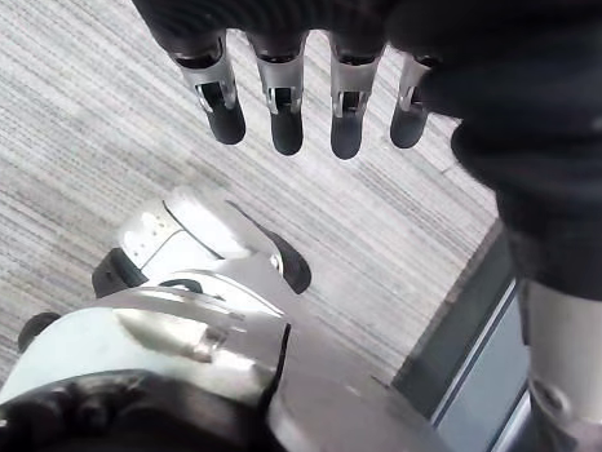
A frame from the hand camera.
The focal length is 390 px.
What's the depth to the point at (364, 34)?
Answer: ~100 mm
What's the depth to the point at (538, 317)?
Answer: ~76 mm
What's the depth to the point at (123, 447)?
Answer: ~88 mm
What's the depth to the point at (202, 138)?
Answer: ~568 mm
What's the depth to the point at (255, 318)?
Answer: ~157 mm
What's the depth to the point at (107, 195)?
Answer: ~544 mm
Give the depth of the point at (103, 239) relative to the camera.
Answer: ~545 mm
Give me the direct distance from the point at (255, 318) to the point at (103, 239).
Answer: ~458 mm
